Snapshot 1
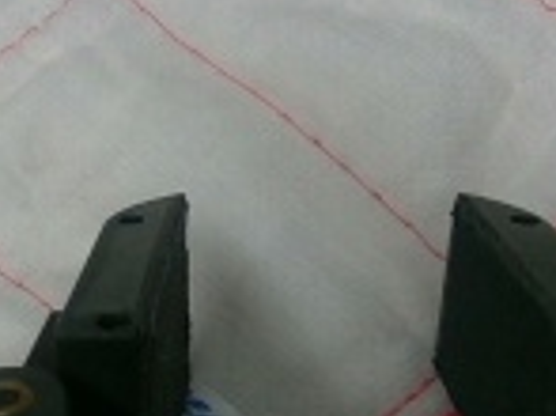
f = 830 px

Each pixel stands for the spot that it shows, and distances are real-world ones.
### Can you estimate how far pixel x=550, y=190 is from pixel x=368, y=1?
approx. 45 mm

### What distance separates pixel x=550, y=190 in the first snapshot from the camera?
approx. 122 mm

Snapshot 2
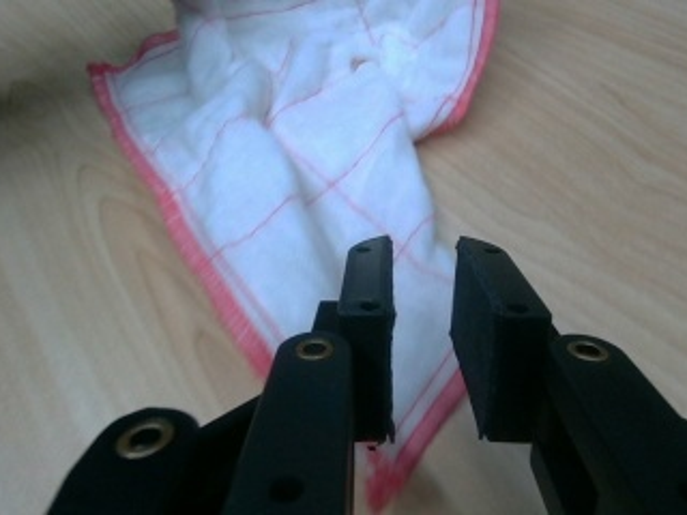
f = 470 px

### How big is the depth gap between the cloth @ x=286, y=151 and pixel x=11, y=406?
approx. 39 mm

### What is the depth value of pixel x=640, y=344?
approx. 151 mm

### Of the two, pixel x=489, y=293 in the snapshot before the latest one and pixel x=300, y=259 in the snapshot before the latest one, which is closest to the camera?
pixel x=489, y=293 in the snapshot before the latest one

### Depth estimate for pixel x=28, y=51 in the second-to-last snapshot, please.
approx. 138 mm

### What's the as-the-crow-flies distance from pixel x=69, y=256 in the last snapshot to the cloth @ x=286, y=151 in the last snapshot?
approx. 99 mm

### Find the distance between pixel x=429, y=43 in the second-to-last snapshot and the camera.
approx. 136 mm

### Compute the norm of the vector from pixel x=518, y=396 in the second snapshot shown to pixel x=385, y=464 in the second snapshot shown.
approx. 75 mm

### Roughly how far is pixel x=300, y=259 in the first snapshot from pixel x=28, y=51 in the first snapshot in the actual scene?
approx. 60 mm

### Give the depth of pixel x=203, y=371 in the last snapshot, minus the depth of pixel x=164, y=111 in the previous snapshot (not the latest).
33 mm

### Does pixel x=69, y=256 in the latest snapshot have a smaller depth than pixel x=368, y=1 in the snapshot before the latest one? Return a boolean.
false

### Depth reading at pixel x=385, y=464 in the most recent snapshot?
approx. 138 mm

